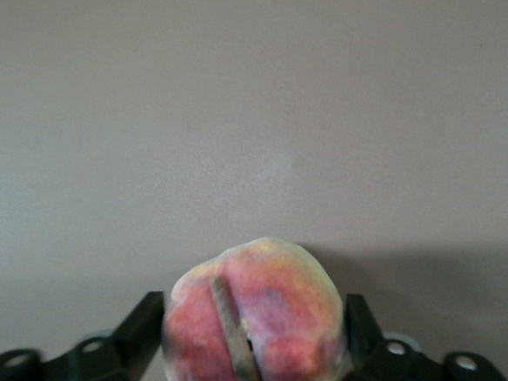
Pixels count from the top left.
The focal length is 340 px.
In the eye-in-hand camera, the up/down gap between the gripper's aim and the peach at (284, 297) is 0.8 inches up.
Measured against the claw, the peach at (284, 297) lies right.
